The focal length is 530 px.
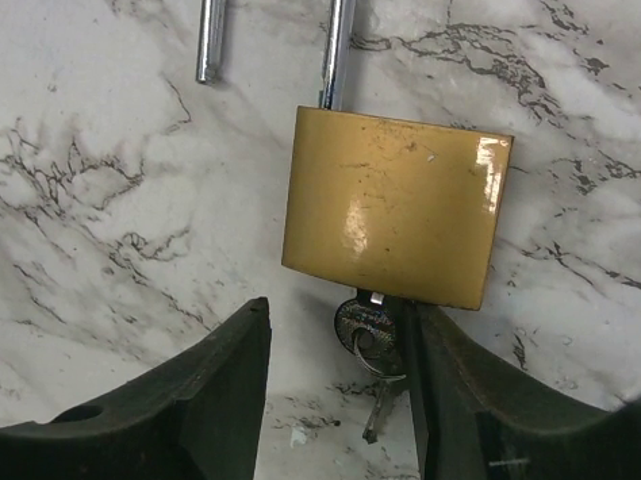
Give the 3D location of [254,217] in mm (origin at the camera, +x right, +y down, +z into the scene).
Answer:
(-20, -7, 167)

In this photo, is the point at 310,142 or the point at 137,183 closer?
the point at 310,142

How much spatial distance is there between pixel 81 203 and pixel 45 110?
0.112 feet

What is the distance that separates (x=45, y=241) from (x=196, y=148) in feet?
0.25

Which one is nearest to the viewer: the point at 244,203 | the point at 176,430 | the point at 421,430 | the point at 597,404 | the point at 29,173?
the point at 176,430

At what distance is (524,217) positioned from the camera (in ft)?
0.45

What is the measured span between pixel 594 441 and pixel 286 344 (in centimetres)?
13.7

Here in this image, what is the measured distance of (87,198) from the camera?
19.0cm

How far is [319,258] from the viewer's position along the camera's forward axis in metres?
0.14

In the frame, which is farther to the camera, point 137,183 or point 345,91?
point 137,183

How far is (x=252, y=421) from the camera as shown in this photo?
4.88 inches

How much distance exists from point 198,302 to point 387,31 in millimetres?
105

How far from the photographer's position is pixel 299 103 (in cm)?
15.5

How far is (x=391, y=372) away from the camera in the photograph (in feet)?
0.51

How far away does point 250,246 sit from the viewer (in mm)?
170

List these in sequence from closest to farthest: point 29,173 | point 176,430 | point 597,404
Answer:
point 176,430 → point 597,404 → point 29,173

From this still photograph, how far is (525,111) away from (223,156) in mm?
90

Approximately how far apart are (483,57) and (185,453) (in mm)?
114

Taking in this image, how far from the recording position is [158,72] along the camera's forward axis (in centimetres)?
17.0

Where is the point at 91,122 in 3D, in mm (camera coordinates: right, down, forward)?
(-77, -39, 183)

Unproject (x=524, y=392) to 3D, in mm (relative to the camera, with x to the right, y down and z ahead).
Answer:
(31, 23, 78)

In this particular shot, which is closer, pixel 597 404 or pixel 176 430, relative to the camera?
pixel 176 430

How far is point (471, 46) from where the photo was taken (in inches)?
5.29
